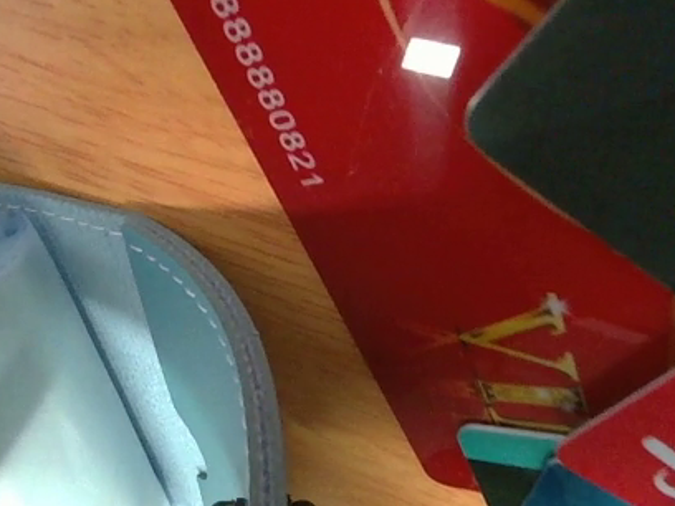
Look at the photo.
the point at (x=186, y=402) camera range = 10.9 centimetres
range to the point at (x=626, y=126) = 4.8 centimetres
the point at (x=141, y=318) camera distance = 9.7 centimetres
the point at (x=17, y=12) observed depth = 6.6 centimetres
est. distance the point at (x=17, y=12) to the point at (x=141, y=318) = 4.7 centimetres
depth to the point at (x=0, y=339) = 9.4 centimetres
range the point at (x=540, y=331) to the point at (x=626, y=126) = 2.4 centimetres
